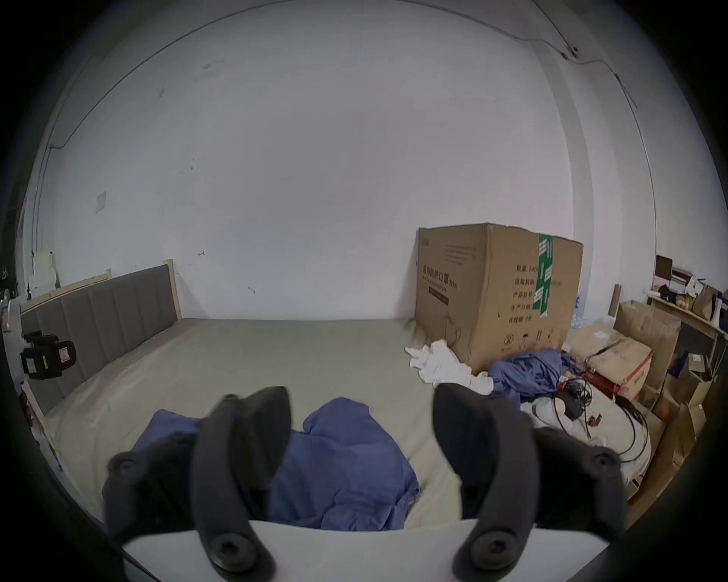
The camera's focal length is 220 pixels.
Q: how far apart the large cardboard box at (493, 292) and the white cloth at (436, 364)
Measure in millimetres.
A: 296 mm
